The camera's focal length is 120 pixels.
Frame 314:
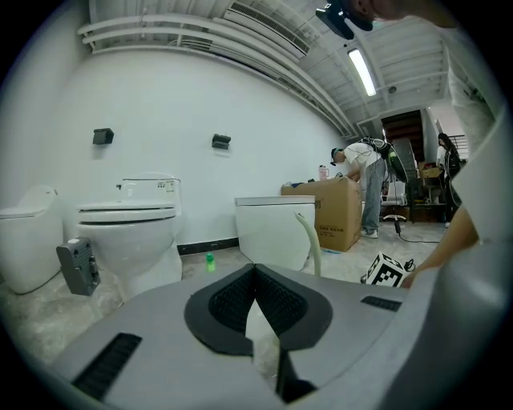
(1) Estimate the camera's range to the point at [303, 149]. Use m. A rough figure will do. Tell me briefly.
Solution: Looks like 1.8 m.
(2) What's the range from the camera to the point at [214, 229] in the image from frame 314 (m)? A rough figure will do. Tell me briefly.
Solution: About 1.1 m.
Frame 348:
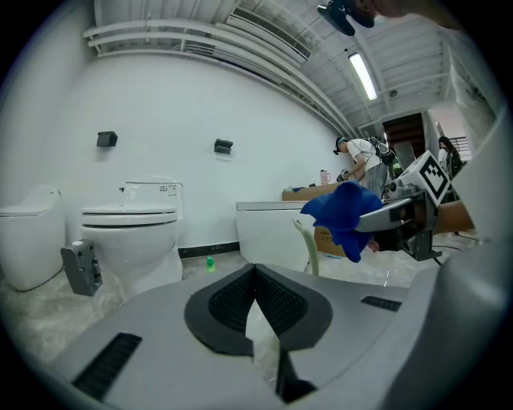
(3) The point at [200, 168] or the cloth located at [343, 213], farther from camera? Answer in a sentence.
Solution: The point at [200, 168] is more distant.
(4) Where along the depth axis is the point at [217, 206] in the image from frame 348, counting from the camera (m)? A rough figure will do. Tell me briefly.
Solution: 1.1 m from the camera.
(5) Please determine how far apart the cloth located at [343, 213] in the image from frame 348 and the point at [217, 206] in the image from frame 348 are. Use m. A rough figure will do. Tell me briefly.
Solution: Somewhere around 1.1 m.
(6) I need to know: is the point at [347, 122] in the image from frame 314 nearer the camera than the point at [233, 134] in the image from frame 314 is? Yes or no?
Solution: no
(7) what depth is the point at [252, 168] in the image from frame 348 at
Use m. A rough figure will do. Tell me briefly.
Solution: Roughly 1.3 m from the viewpoint.
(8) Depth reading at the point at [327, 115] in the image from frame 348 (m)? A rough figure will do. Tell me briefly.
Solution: Maybe 2.2 m.
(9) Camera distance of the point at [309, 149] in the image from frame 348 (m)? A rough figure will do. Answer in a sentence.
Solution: That's 1.9 m.
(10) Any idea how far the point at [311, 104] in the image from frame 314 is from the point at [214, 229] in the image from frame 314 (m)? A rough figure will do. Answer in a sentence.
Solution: My estimate is 2.9 m.
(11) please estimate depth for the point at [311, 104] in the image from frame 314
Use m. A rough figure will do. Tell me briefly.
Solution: Close to 1.9 m.
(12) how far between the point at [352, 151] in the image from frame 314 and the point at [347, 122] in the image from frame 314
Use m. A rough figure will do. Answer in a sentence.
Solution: It comes to 2.2 m.
